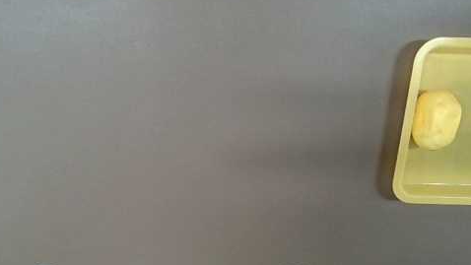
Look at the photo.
<question>What's the camera depth reading for the tray (mm)? Tell me briefly.</question>
<answer>The distance from the camera to the tray is 624 millimeters.</answer>
<question>how long the potato is (mm)? Tell me briefly.</question>
<answer>Measured end to end, the potato is approximately 89 millimeters.</answer>
